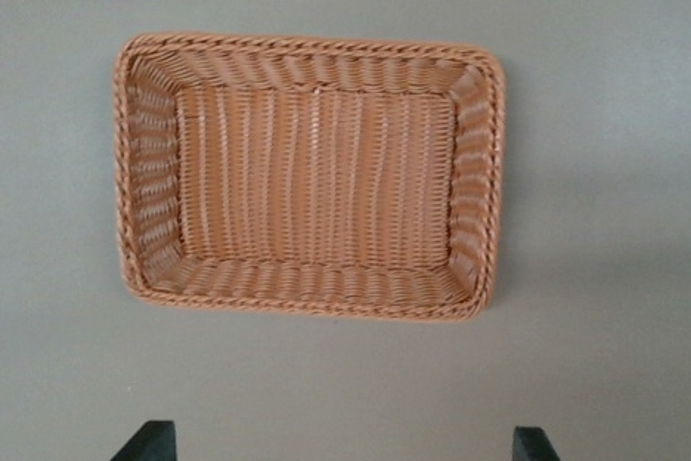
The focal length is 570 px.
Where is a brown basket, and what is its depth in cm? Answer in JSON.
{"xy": [303, 175], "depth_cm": 56.7}
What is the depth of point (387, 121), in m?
0.556
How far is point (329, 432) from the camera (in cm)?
60.6
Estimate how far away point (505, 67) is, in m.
0.545
